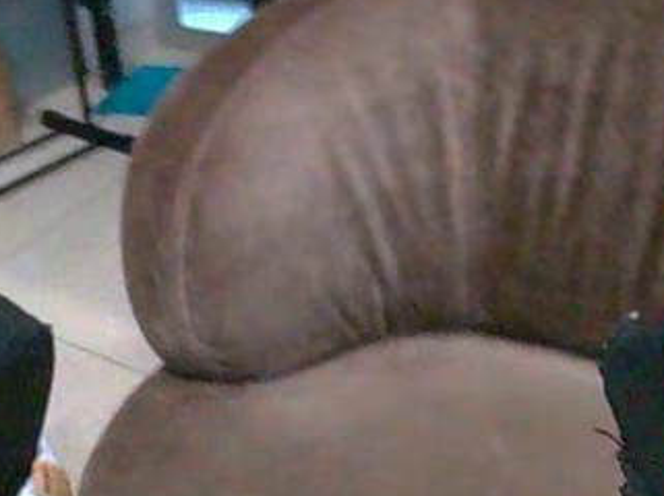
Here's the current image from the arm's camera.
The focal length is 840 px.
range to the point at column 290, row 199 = 71.6 cm
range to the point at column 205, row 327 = 72.1 cm
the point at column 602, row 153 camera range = 72.5 cm
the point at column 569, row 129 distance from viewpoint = 73.2 cm
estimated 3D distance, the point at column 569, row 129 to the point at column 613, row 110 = 3.7 cm
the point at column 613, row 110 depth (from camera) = 72.0 cm
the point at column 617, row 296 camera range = 74.4 cm
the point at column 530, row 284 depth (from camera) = 77.4 cm
